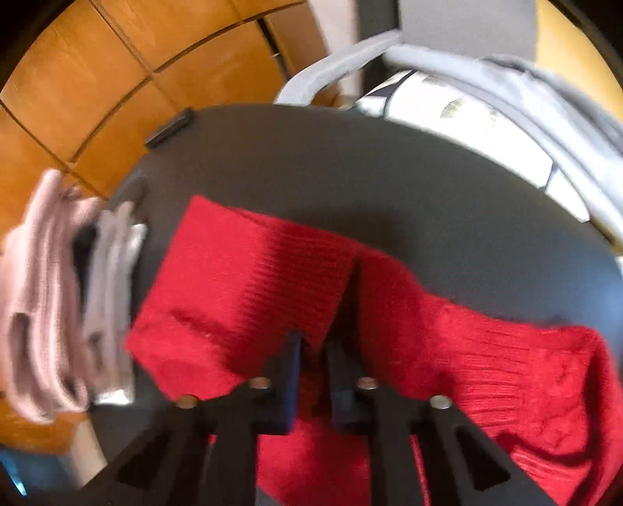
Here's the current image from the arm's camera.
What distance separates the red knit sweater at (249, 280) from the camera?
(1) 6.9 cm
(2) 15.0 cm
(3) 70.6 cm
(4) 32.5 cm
2

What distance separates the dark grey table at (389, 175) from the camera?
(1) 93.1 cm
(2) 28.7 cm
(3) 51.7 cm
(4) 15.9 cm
4

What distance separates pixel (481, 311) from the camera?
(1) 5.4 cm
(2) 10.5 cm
2

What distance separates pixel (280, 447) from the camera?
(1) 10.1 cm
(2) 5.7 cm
1

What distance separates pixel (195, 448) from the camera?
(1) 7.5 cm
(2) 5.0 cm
2

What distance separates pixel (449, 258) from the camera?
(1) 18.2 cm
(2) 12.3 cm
2

